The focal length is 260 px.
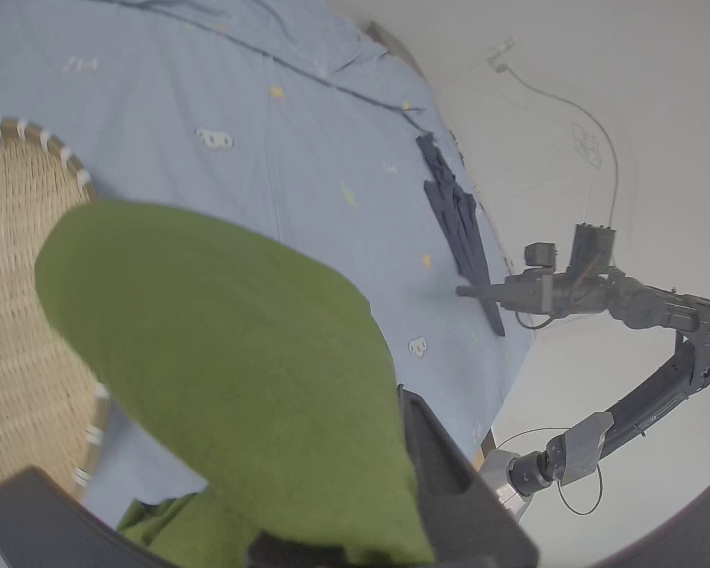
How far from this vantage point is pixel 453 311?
572 millimetres

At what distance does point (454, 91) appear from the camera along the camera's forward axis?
1.111 meters

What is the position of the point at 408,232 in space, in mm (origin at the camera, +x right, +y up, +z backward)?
(115, 111, -544)

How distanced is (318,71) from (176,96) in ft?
1.154

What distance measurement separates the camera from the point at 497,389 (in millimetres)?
611

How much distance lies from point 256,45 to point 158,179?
38.3cm

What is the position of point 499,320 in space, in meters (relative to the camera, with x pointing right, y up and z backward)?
(0.428, -0.117, -0.701)

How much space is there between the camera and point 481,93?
1.007m

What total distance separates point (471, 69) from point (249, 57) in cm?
126.9

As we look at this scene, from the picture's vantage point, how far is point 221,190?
0.283m

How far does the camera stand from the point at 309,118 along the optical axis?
1.420 ft

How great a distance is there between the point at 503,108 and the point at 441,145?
424 millimetres

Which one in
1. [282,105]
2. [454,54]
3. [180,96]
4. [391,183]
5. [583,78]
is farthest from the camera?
[454,54]

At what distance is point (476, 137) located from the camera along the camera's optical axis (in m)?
1.072

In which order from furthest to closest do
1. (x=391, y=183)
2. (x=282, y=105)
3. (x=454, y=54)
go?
1. (x=454, y=54)
2. (x=391, y=183)
3. (x=282, y=105)

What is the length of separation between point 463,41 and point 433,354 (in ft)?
5.429

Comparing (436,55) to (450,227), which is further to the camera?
(436,55)

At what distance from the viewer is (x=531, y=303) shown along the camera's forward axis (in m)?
0.269

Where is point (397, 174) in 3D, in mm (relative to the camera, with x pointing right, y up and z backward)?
(101, 268, -596)

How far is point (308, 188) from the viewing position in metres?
0.383

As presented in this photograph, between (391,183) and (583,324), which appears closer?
(391,183)

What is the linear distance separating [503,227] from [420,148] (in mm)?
575
